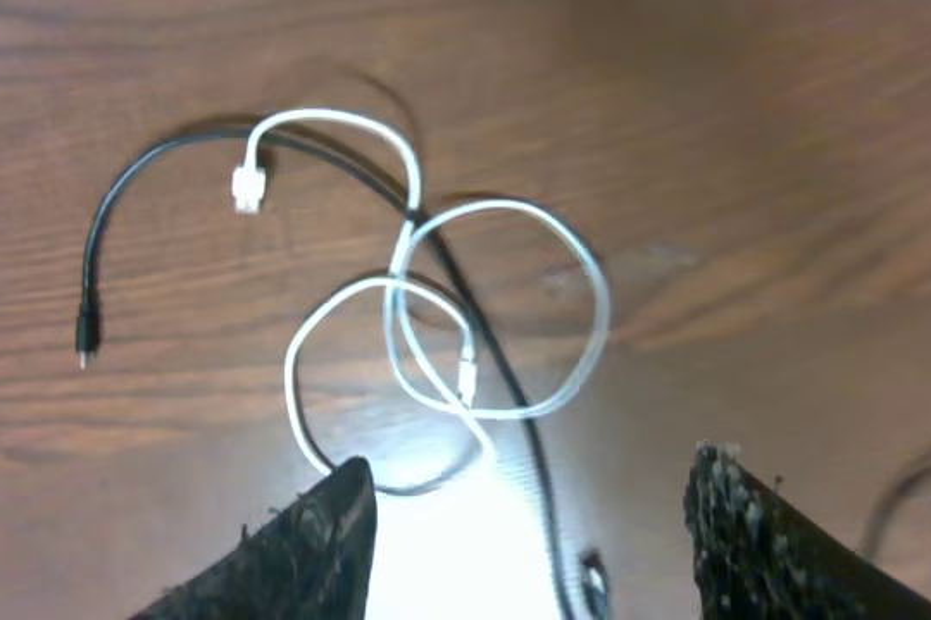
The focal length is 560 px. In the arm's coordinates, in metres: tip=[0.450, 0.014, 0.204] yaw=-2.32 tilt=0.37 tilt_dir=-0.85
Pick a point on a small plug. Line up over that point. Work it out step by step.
Small plug: at (250, 178)
Going straight down, the gripper lands at: (506, 350)
Gap right in the image: about -0.130 m
Gap up in the image: about 0.090 m
Image right, in the arm's axes = (cos(yaw), sin(yaw)) = (cos(-2.32), sin(-2.32)) = (-0.681, -0.732)
Image up, in the arm's axes = (-sin(yaw), cos(yaw)) = (0.732, -0.681)
Move = gap right * image right + gap up * image up = -0.130 * (-0.681, -0.732) + 0.090 * (0.732, -0.681) = (0.154, 0.034) m
Target = tip + move = (0.450, 0.014) + (0.154, 0.034) = (0.604, 0.048) m
Length of the move = sqrt(0.154^2 + 0.034^2) = 0.158 m
Lined up before the move (within 0.02 m)? 0.158 >= 0.02, so no
